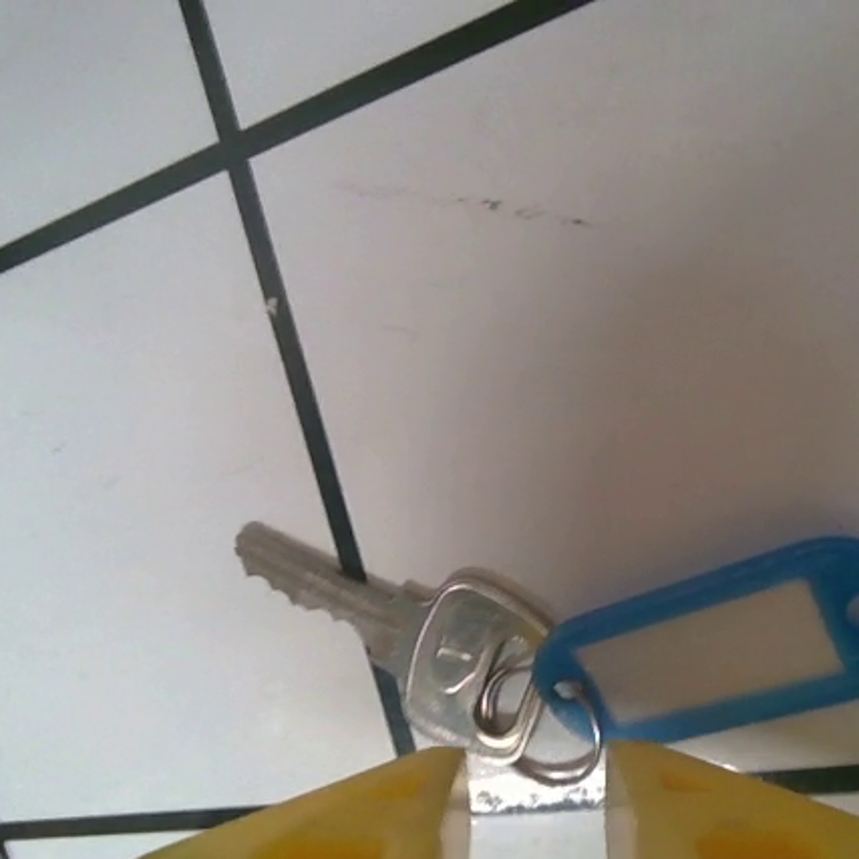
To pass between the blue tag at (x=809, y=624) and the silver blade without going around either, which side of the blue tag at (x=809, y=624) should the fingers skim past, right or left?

left

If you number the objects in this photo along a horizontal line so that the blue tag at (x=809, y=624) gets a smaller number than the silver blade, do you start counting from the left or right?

right

